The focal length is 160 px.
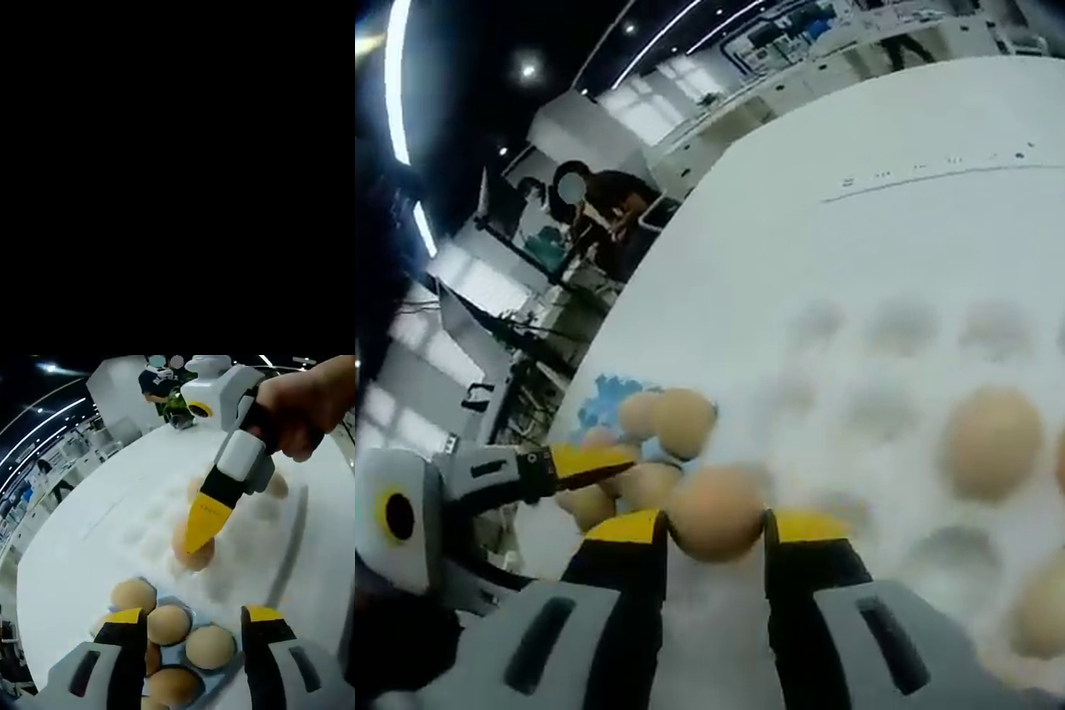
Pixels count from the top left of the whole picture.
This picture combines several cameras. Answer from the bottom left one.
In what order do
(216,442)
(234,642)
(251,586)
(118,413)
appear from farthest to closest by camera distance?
(118,413)
(216,442)
(251,586)
(234,642)

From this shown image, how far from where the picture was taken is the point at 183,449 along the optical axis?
49.3 centimetres

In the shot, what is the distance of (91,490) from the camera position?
0.584 m

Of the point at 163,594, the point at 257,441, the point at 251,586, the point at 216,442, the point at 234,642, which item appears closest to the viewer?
the point at 257,441

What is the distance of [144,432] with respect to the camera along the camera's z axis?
2319mm

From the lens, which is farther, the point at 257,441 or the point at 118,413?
the point at 118,413

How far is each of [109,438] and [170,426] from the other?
1961 mm

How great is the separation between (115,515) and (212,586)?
0.979ft

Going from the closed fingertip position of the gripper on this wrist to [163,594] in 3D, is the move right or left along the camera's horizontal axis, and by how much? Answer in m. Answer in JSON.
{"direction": "left", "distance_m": 0.024}

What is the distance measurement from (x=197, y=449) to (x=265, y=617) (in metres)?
0.493

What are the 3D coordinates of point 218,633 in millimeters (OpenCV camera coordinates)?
(31, 79, 102)

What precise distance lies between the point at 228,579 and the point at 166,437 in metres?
0.791

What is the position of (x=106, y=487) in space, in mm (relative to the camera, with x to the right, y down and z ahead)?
(-262, -162, 515)

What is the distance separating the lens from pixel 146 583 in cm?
16.8

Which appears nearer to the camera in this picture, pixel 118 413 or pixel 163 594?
pixel 163 594

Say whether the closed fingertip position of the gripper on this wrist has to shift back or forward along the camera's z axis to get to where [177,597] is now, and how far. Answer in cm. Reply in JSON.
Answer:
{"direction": "forward", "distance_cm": 2.4}

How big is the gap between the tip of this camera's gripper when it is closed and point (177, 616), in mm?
24

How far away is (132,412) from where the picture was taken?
2.178 m

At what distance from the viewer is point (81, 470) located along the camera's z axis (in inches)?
82.57

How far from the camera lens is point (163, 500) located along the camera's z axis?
0.267m

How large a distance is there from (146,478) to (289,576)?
1.367 ft

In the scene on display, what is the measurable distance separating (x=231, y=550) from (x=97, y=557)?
25.2 cm

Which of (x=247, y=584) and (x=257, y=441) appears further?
(x=247, y=584)

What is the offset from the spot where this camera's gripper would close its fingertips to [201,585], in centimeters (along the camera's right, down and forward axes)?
(1.5, 0.0, 2.5)

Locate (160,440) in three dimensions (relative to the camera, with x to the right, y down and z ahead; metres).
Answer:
(-0.098, -0.471, 0.705)

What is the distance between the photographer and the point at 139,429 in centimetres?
225.4

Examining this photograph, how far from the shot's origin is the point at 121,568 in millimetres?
244
